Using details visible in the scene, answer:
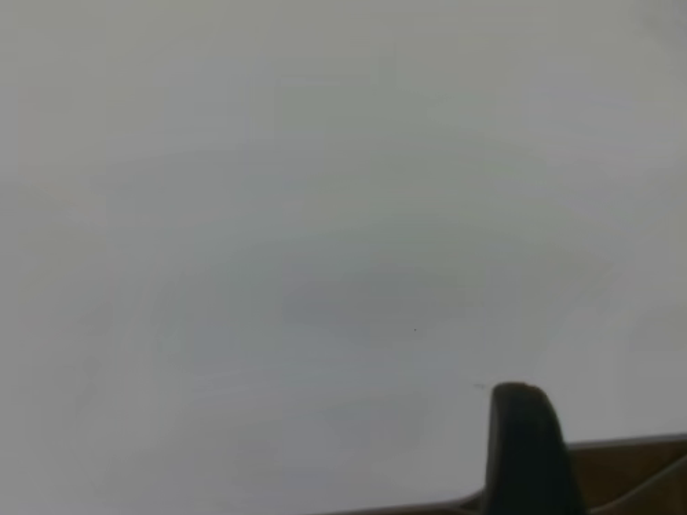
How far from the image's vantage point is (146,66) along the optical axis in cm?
57.2

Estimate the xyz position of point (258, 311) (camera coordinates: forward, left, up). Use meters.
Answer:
(0.498, 0.050, -0.032)

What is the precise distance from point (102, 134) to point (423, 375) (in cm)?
25.9

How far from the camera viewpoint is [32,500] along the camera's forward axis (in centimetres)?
46.2

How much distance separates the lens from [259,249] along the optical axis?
0.513 meters

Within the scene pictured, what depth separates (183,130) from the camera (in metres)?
0.551

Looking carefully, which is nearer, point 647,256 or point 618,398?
point 618,398

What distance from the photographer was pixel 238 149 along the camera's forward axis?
54.3cm

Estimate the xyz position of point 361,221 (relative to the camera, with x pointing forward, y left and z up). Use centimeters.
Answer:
(51.8, -1.1, 2.3)

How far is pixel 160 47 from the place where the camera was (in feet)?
1.895

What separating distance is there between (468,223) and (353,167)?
0.082 m

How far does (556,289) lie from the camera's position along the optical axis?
0.493 meters

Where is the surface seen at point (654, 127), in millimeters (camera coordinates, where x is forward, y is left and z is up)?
(534, -199, 83)

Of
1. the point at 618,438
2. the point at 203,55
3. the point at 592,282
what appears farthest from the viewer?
the point at 203,55

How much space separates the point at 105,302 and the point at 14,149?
126 mm

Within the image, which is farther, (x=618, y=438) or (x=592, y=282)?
(x=592, y=282)

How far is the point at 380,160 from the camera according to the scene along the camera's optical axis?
534 mm

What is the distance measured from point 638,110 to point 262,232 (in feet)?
0.832

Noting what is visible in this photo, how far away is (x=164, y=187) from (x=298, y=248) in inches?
3.74

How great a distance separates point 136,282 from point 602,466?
39.71 inches

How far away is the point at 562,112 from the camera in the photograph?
1.778 ft

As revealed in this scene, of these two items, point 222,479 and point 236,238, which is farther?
point 236,238

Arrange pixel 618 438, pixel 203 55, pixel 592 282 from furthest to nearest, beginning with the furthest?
pixel 203 55
pixel 592 282
pixel 618 438
